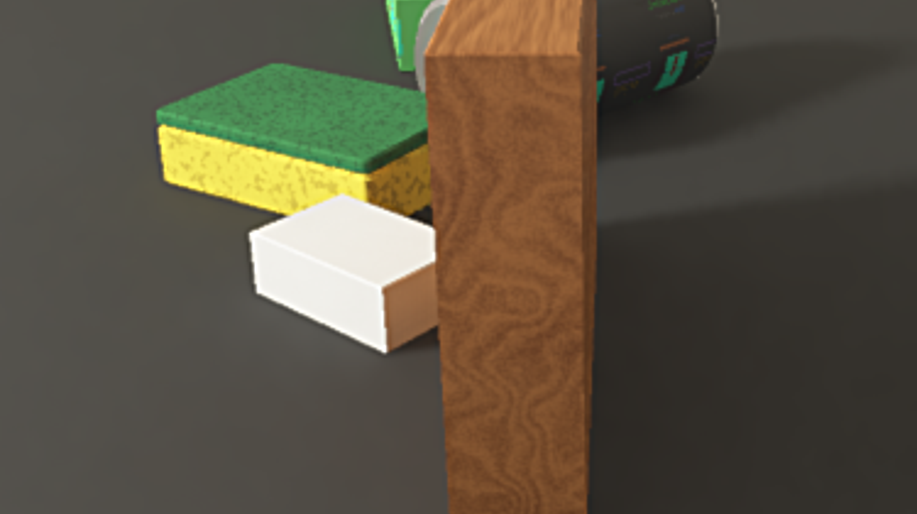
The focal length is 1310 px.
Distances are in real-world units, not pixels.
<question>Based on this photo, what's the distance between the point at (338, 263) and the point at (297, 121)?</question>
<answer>about 10.4 cm</answer>
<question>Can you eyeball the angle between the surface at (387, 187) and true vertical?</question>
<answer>about 1 deg</answer>
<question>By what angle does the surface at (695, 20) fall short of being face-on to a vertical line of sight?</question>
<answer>about 79 deg</answer>
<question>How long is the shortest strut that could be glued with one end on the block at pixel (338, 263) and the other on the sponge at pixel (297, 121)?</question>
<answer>about 1.0 cm</answer>
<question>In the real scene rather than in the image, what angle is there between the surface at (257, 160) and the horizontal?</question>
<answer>about 87 deg</answer>
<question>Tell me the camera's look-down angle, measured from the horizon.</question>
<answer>about 26 deg</answer>
